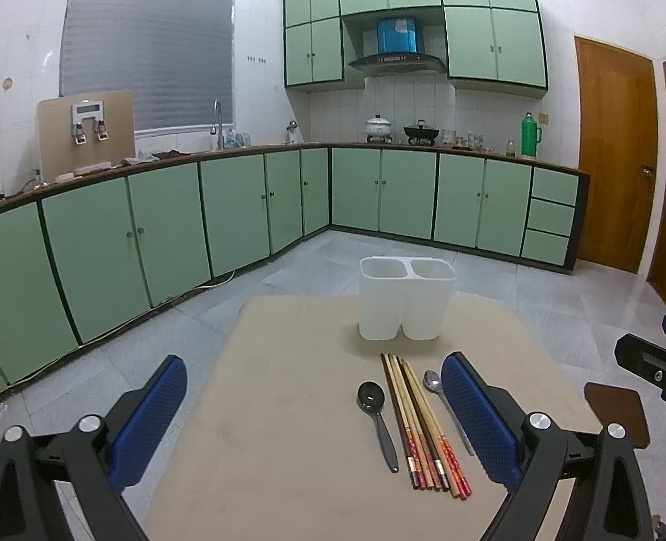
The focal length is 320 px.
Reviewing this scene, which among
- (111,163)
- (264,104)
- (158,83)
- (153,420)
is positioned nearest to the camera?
(153,420)

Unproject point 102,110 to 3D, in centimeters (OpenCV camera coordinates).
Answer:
(-113.2, -79.3, 110.1)

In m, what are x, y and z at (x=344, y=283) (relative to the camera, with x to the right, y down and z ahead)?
(0.066, 0.076, 1.873)

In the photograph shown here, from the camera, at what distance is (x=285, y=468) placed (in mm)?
297

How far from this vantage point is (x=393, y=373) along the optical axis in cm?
44.1

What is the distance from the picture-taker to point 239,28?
6.513 feet

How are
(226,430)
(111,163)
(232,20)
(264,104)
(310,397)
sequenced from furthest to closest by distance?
1. (264,104)
2. (232,20)
3. (111,163)
4. (310,397)
5. (226,430)

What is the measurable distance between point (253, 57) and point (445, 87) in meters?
1.715

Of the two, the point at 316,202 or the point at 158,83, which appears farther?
the point at 316,202

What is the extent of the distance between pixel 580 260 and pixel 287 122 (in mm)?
3058

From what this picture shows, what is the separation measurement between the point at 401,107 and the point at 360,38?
32.52 inches

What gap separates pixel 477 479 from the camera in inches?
10.59

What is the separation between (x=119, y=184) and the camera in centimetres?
113.7

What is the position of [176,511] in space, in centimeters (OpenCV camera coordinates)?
(-15.6, 25.1, 22.4)

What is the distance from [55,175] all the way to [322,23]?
249.4 cm

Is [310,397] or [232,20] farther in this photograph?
[232,20]

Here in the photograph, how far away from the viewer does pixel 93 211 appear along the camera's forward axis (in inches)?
41.43

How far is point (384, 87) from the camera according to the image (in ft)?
8.571

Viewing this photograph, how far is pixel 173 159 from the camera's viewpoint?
136.5cm

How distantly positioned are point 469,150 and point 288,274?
1.601m

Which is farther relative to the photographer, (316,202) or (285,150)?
(316,202)

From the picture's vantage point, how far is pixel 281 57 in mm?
2498

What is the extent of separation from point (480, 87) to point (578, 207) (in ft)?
4.046
